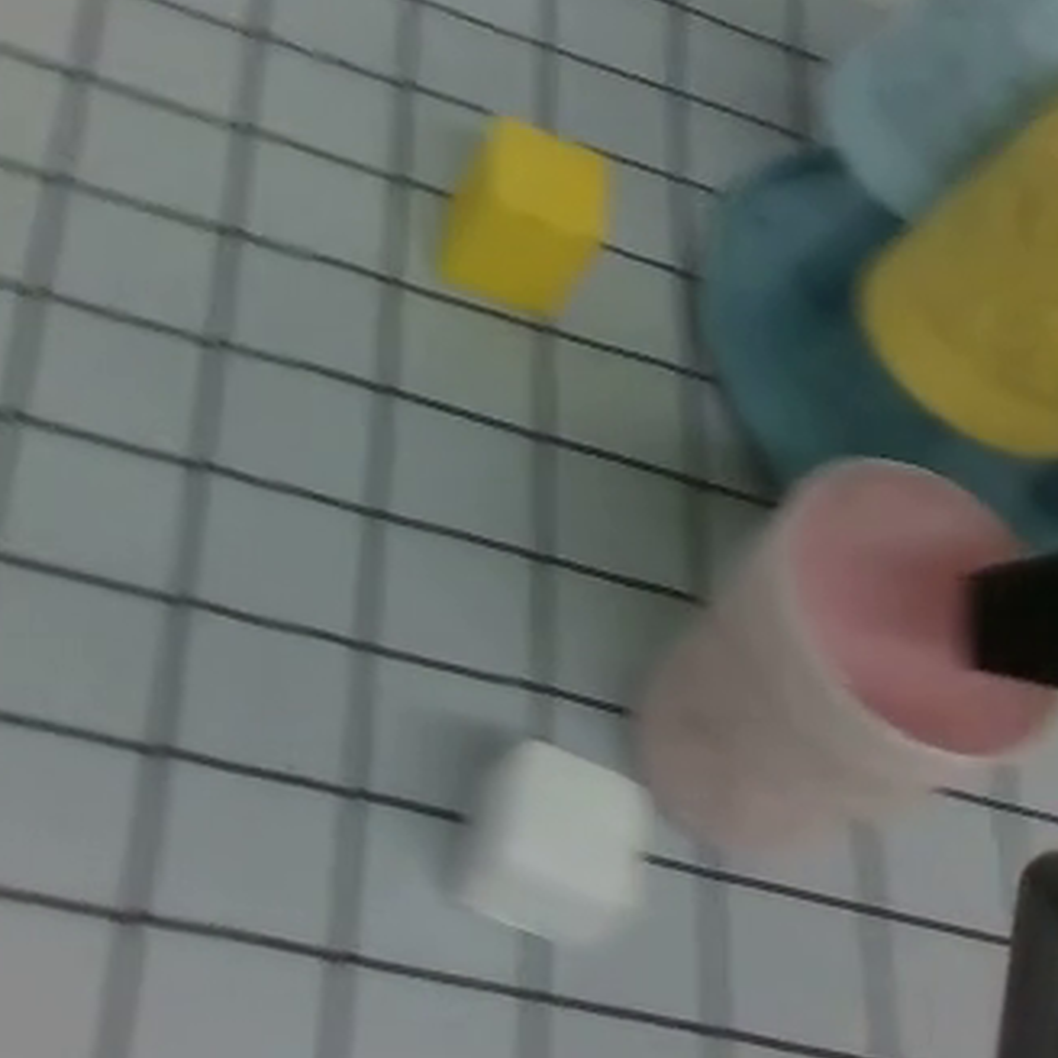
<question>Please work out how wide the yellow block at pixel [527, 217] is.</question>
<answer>4.6 centimeters</answer>
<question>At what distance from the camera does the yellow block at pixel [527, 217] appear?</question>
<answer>59.6 centimeters</answer>
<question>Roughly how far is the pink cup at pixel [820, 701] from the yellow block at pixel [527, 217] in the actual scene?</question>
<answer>20.0 centimeters</answer>
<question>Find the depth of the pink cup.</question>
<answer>46.0 centimeters</answer>
